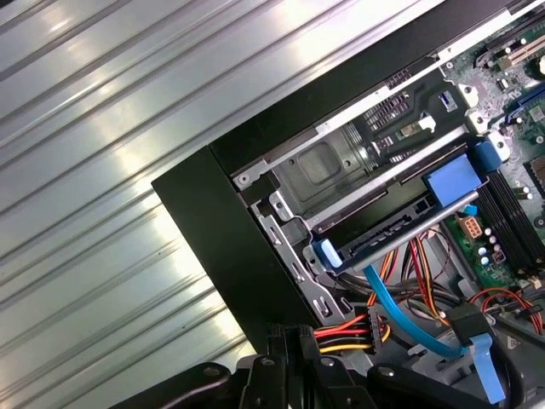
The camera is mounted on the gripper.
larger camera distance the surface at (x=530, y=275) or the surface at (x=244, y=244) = The surface at (x=530, y=275)
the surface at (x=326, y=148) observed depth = 342 mm
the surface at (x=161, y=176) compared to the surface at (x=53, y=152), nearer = The surface at (x=161, y=176)
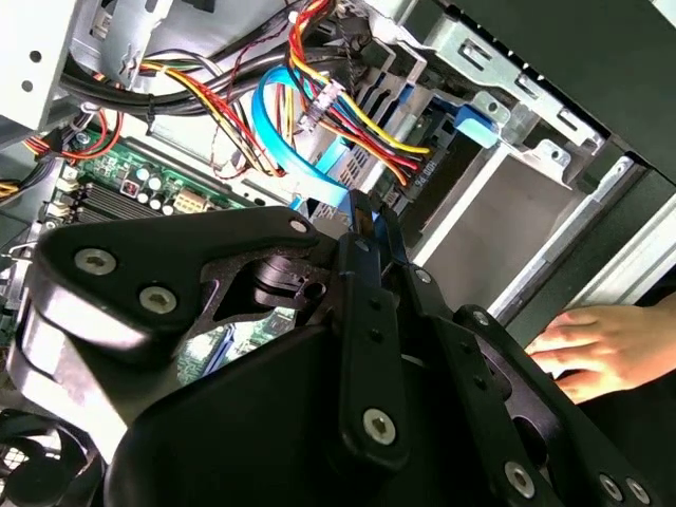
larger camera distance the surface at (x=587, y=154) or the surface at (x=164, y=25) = The surface at (x=164, y=25)
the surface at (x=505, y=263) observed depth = 227 mm
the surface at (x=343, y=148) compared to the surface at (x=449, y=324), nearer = The surface at (x=449, y=324)
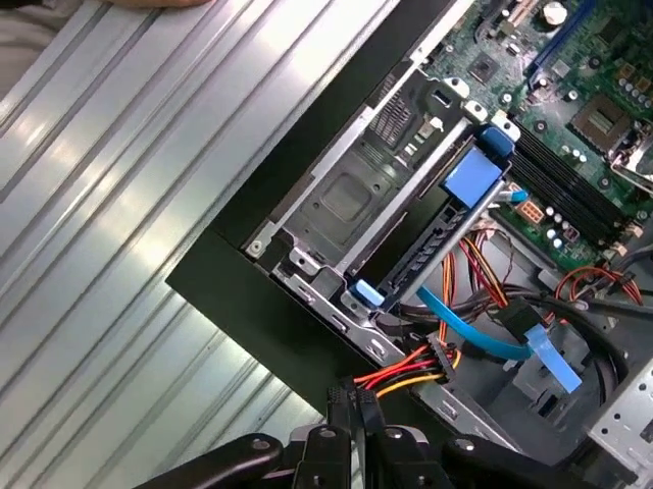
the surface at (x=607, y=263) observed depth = 342 mm
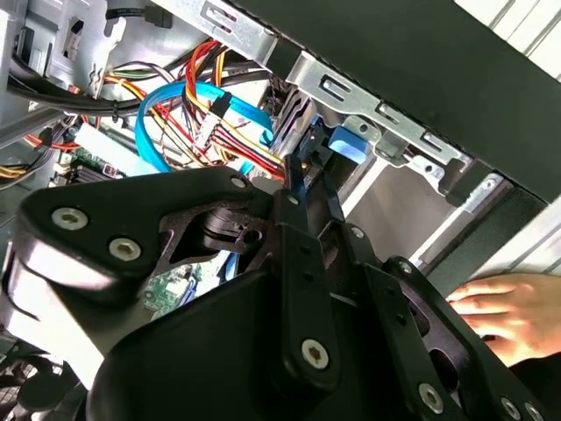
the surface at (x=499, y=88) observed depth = 123 mm
